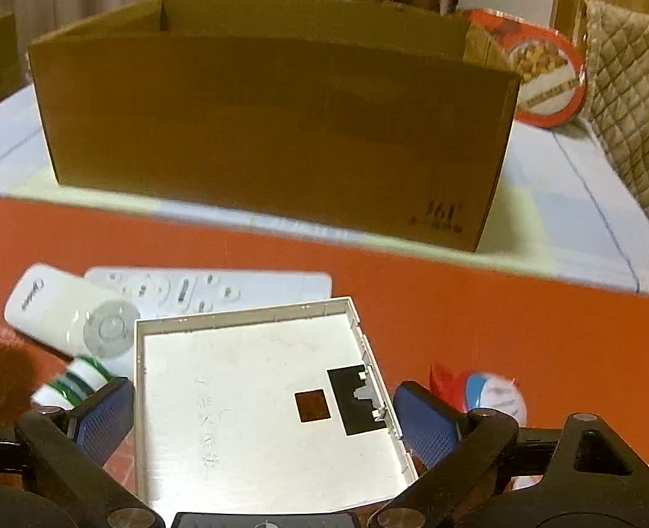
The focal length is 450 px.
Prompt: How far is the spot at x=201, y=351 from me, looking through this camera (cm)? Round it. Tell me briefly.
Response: The camera sees the spot at x=201, y=351 at a depth of 15 cm.

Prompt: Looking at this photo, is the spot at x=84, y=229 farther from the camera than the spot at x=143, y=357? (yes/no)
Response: yes

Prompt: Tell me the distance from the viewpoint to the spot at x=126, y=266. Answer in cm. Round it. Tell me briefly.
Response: The range from the camera to the spot at x=126, y=266 is 28 cm.

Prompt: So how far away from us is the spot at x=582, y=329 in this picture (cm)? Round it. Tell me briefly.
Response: The z-distance from the camera to the spot at x=582, y=329 is 27 cm.

